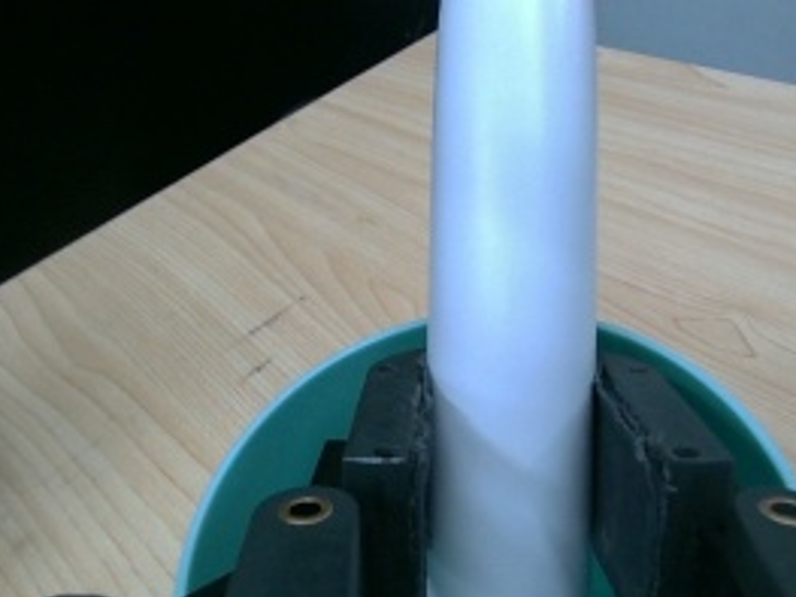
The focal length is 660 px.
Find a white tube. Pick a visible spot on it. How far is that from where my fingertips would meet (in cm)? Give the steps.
Where the fingertips would meet: at (501, 401), depth ≈ 11.2 cm
White tube: at (509, 268), depth ≈ 8.7 cm
Ahead = object depth − fingertip depth = 8.7 − 11.2 = -2.5 cm
Right of the fingertips ≈ -0.1 cm
Down from the fingertips ≈ -1.9 cm
Distance = √(ahead² + right² + down²) = √((-2.5)² + (-0.1)² + (-1.9)²) = 3.1 cm
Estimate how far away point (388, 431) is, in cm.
7.9
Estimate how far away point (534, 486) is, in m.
0.09
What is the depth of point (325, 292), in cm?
29.1
